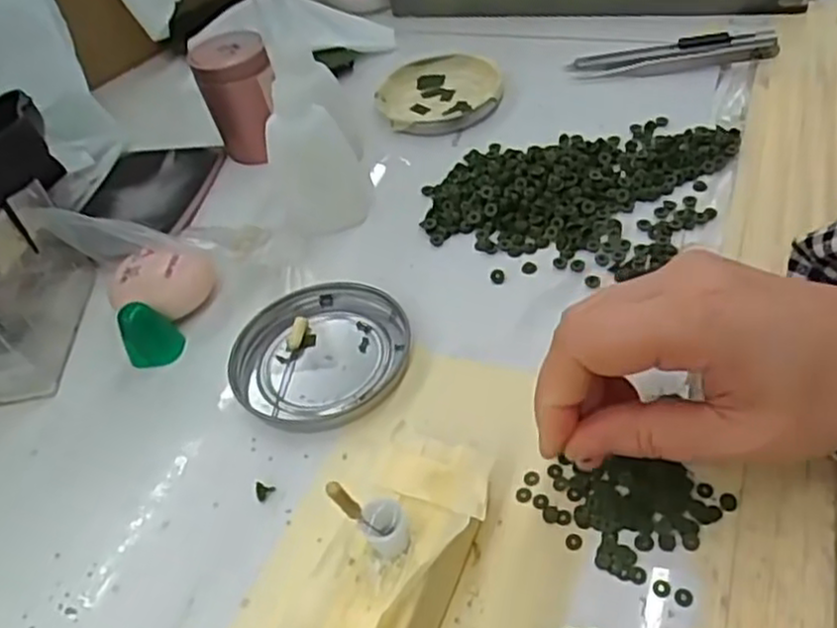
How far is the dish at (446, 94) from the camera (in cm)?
48.0
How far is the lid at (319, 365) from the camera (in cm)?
33.5
